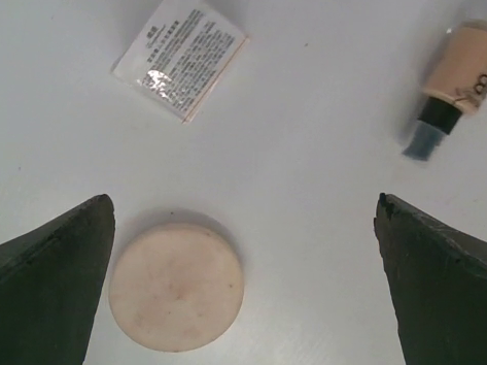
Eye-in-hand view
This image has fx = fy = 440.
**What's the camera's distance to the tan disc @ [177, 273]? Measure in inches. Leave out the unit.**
11.8

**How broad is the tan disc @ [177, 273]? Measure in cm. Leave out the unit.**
9.0

